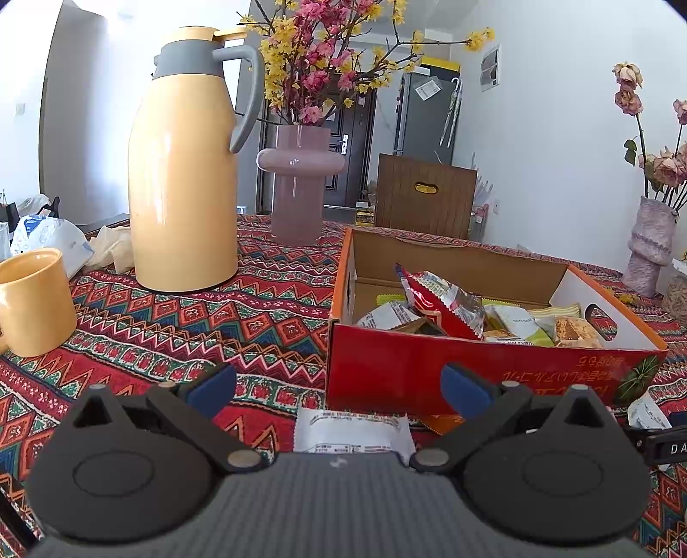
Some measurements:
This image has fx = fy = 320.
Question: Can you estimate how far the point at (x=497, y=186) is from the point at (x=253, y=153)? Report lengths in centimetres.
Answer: 240.0 cm

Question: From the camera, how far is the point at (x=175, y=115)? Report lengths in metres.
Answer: 0.266 m

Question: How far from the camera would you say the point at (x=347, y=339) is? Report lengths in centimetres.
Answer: 18.6 cm

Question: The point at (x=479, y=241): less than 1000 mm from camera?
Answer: no

